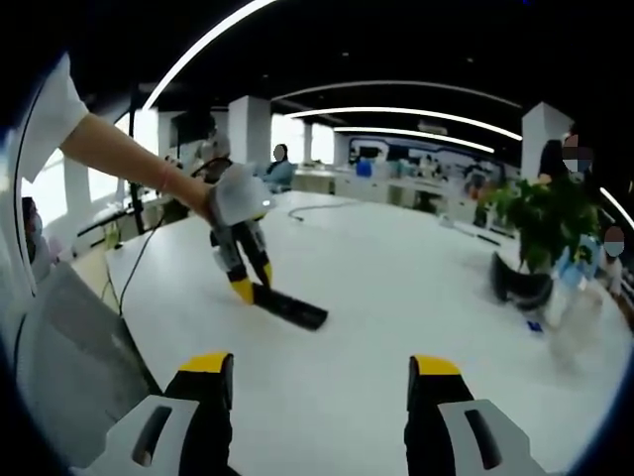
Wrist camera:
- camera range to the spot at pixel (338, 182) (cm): 270
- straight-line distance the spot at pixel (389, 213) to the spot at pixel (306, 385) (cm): 84
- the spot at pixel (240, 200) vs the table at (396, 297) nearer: spot at pixel (240, 200)
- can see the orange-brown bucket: no
